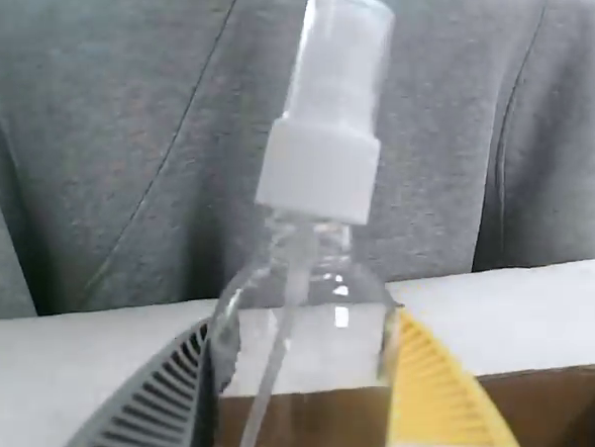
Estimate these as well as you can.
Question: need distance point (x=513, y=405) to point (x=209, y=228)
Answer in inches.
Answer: ~8.0 inches

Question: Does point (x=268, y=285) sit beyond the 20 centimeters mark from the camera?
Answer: no

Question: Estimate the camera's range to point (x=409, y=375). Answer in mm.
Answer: ~94 millimeters

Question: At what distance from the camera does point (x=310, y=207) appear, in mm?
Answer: ~97 millimeters

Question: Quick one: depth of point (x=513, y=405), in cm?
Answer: ~15.8 centimeters

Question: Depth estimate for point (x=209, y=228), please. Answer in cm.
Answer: ~30.0 centimeters

